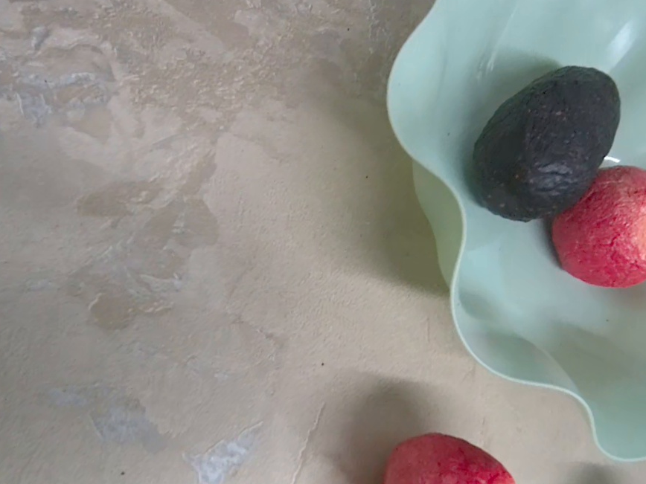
**Question:** Which has less clearance from the photo's bottom edge, the red apple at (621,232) or the dark bumpy avocado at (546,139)?
**Answer:** the red apple

**Question:** If x were measured leftward from the right edge, which of the dark bumpy avocado and the image centre would have the higher x, the object or the centre?
**Answer:** the centre

**Question:** The dark bumpy avocado sits toward which compass direction, east or west, if this photo was taken with the camera level and looking south?
**Answer:** west

**Question:** Dragging the red apple to the right in the image: toward the centre or away from the centre?
**Answer:** away from the centre

**Question:** Rotate the picture 90 degrees clockwise: which edge, top or bottom, is the red apple now closer to?
**Answer:** bottom

